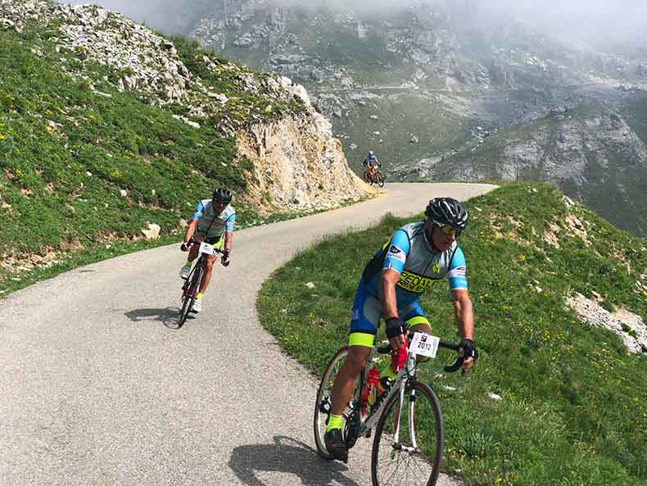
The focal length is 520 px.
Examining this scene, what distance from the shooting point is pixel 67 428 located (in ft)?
19.5

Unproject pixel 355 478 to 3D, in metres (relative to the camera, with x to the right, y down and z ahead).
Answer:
(0.32, 2.41, 5.37)

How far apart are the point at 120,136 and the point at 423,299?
677 inches

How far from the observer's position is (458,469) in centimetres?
563

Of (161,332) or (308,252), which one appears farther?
(308,252)

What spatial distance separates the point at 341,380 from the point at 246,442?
148 centimetres

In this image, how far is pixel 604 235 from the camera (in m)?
30.9

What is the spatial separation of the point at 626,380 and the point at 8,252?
17966mm

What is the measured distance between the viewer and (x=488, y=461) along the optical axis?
576 cm

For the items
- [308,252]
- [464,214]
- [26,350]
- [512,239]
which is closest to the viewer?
[464,214]

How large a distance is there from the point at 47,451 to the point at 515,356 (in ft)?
34.9

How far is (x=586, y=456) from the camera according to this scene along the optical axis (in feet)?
22.1

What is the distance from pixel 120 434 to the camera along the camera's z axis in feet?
19.4

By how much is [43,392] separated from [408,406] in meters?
4.93

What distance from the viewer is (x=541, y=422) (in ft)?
24.0

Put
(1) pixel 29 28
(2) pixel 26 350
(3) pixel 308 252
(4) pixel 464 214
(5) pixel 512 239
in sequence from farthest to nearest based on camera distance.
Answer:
(1) pixel 29 28 → (5) pixel 512 239 → (3) pixel 308 252 → (2) pixel 26 350 → (4) pixel 464 214

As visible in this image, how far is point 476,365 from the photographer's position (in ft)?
35.1

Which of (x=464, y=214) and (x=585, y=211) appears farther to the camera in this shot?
(x=585, y=211)

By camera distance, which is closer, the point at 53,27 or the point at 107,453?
the point at 107,453

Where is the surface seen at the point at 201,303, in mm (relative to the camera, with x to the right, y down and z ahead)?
(-2655, 1314, 11375)

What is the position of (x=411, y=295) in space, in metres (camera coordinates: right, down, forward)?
(0.95, 0.57, 5.68)

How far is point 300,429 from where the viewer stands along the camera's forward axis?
646cm

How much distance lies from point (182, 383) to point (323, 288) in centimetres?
679
